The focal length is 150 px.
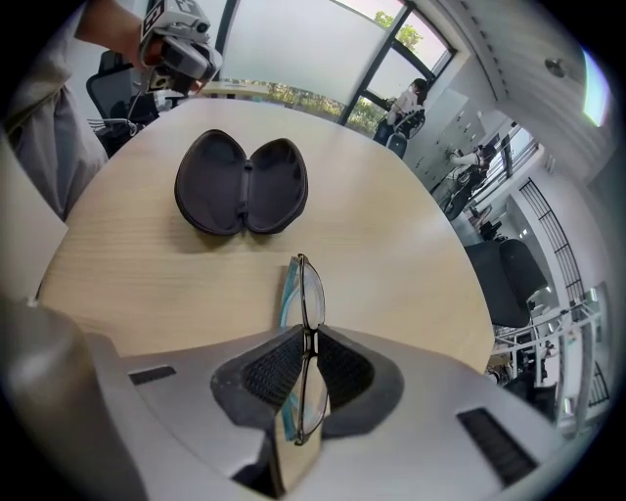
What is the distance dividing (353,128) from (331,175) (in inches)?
93.63

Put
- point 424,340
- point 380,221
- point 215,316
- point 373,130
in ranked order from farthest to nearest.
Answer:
1. point 373,130
2. point 380,221
3. point 424,340
4. point 215,316

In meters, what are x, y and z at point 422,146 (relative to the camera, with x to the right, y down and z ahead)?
(1.500, -1.462, 1.471)

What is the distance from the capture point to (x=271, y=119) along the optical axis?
340 millimetres

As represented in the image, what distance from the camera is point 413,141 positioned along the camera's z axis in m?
1.566

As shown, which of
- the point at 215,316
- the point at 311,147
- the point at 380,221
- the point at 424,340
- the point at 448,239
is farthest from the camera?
the point at 448,239

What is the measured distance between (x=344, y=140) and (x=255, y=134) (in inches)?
12.46

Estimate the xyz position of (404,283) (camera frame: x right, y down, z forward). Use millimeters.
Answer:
(143, 45, 205)

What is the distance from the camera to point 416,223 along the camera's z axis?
0.319m

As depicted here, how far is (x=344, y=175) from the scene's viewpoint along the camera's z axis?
298mm

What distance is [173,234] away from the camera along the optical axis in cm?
12.8

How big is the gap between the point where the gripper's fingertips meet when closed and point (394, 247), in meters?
0.210

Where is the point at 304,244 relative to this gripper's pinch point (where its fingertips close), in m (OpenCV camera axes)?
(-0.001, -0.065, 0.074)

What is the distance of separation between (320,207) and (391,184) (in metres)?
0.303

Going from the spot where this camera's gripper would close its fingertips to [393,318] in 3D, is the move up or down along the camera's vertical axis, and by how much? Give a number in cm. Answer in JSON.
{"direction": "down", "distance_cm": 3.0}

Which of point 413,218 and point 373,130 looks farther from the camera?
point 373,130

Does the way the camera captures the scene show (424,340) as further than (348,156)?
No

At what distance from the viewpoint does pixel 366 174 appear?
34.2 centimetres

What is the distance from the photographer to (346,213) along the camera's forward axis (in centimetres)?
23.4

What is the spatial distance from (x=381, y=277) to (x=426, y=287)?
0.114 meters

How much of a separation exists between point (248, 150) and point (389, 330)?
36.6cm

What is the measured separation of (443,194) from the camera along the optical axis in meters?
1.592

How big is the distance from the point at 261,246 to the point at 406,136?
2.250m

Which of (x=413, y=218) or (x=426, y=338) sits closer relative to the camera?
(x=426, y=338)

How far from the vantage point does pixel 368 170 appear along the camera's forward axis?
362 millimetres

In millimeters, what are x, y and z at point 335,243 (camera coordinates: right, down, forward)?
(31, -14, 196)

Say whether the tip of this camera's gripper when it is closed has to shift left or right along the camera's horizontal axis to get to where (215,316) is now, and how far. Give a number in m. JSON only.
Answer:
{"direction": "left", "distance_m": 0.078}
